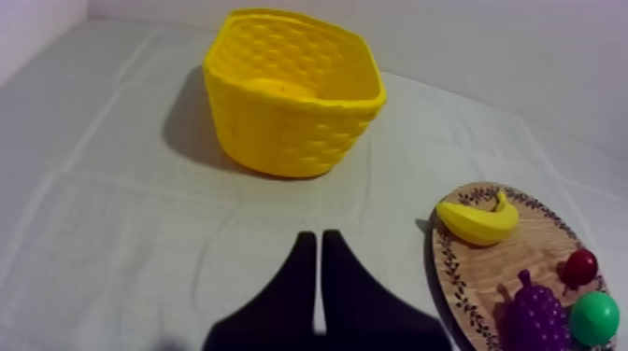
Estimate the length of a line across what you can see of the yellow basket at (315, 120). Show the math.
Actual span ~ 18.0 cm
Edges: (204, 66), (368, 123)
Span in pixels = sqrt((368 - 204)**2 + (123 - 66)**2) = 174 px
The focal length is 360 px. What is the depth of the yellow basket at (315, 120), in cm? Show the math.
Distance = focal length * actual span / span in pixels = 360 * 18.0 / 174 = 37.2 cm
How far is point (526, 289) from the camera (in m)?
0.321
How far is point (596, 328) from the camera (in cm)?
28.7
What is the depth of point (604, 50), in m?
0.653
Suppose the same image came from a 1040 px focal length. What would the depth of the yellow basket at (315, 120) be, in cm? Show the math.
Distance = focal length * actual span / span in pixels = 1040 * 18.0 / 174 = 107.6 cm
